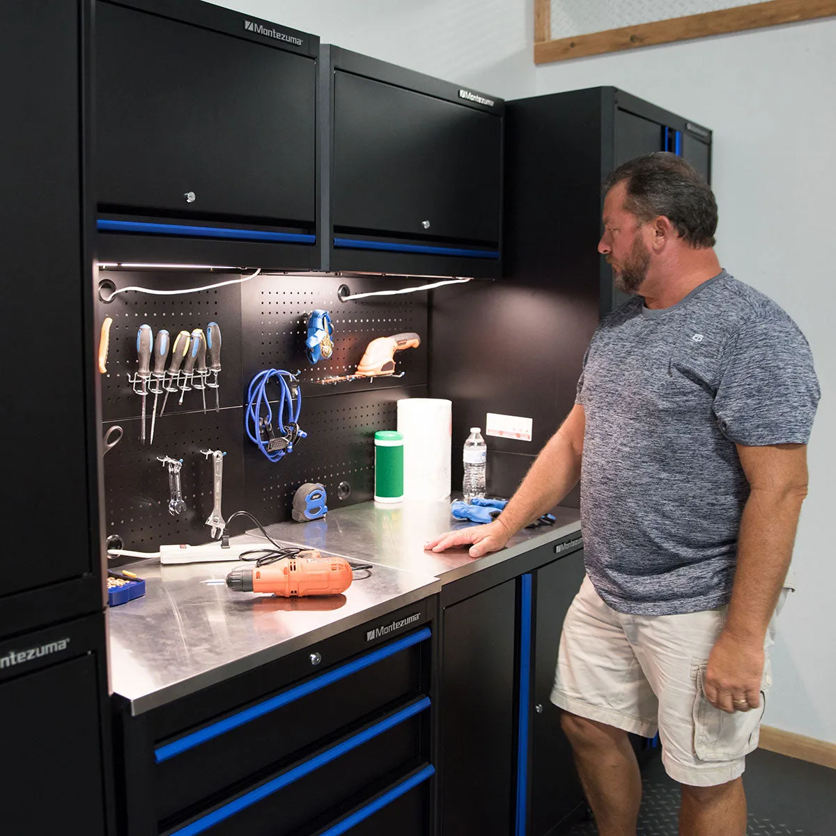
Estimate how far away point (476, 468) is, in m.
2.874
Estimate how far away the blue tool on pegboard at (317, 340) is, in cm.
256.6
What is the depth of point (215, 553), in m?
2.201
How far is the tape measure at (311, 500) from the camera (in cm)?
258.8
